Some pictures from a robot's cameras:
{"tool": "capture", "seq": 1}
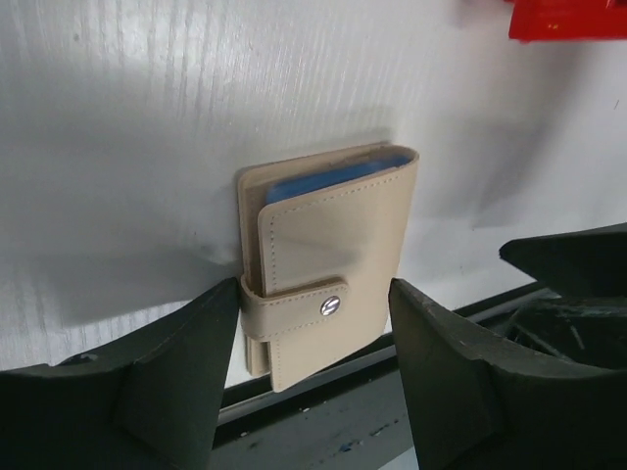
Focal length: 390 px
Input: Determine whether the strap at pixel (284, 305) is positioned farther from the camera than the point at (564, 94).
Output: Nope.
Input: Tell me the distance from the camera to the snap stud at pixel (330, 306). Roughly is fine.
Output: I'd say 16 cm.
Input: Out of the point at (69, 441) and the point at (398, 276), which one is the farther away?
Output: The point at (398, 276) is further away.
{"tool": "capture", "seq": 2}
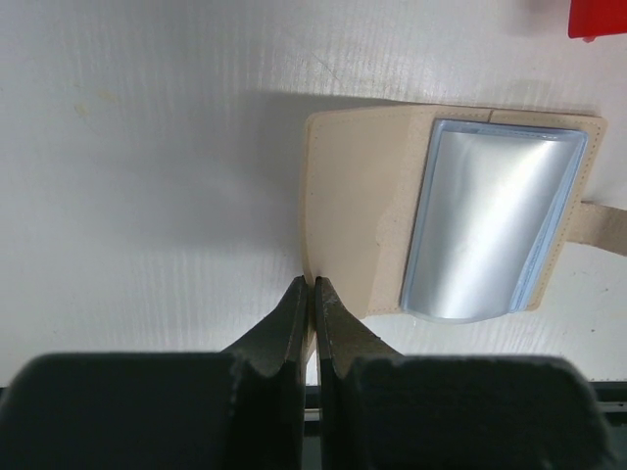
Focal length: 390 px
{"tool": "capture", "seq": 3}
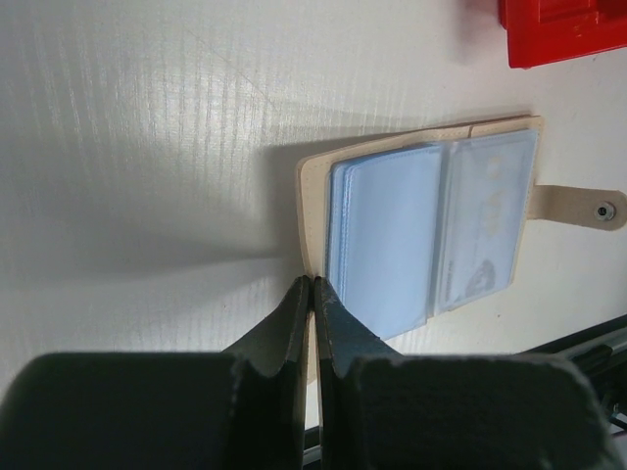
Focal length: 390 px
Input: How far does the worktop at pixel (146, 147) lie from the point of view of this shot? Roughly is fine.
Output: 13 cm.
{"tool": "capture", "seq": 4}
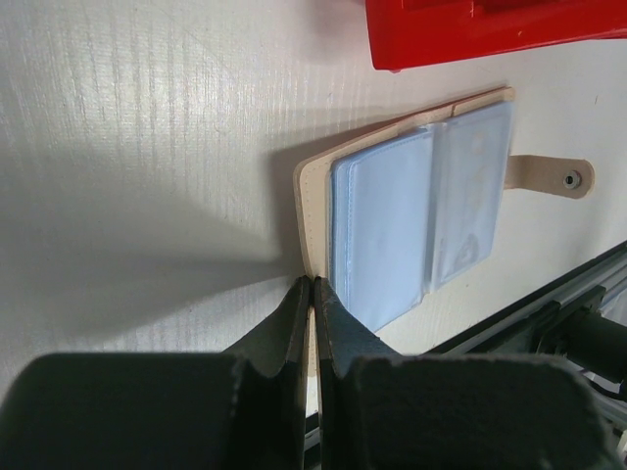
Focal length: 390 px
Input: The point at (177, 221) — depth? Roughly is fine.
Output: About 12 cm.
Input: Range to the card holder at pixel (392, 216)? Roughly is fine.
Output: Around 17 cm.
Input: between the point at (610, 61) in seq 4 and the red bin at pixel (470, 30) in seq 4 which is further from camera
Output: Farther: the point at (610, 61) in seq 4
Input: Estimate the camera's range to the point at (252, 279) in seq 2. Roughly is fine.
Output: The depth is 19 cm.
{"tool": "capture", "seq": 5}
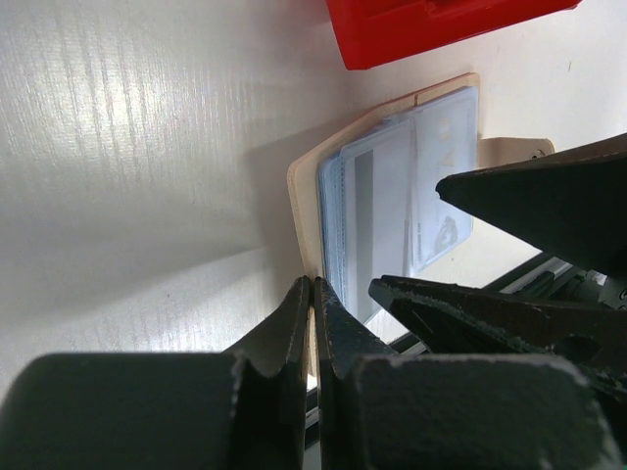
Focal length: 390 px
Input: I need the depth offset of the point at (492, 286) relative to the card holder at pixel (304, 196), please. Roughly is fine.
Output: My estimate is 19 cm.
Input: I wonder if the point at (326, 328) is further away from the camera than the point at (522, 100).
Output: Nope.
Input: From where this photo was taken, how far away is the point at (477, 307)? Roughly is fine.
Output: About 12 cm from the camera.
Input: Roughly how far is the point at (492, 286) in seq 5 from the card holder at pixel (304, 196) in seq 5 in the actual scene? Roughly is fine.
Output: I'd say 25 cm.
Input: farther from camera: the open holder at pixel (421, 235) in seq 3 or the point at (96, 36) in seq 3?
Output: The farther one is the open holder at pixel (421, 235) in seq 3.
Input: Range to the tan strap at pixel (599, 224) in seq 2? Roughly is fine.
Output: Roughly 19 cm from the viewpoint.
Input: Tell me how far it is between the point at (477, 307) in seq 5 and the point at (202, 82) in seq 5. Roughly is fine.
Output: About 11 cm, straight-line.
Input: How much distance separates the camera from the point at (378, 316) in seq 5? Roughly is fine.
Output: 23 cm or so.
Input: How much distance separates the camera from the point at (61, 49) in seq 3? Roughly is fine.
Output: The depth is 11 cm.
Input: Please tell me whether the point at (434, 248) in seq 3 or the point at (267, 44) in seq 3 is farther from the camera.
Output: the point at (434, 248) in seq 3
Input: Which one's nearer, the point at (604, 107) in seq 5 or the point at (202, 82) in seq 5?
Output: I'd say the point at (202, 82) in seq 5.
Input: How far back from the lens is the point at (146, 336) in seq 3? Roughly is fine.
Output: It's 15 cm away.
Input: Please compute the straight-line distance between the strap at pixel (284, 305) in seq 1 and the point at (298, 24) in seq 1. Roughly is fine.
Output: Looks like 10 cm.
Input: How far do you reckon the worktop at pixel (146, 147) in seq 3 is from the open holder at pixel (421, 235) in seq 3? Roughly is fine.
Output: Estimated: 12 cm.
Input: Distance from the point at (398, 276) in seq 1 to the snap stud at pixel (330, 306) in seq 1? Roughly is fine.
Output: Looks like 7 cm.
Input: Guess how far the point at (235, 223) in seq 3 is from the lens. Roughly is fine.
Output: It's 15 cm away.
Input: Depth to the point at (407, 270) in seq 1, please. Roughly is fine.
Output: The point at (407, 270) in seq 1 sits about 22 cm away.
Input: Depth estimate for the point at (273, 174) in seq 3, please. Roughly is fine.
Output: About 15 cm.
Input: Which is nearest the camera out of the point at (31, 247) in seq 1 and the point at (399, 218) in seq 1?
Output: Looks like the point at (31, 247) in seq 1.
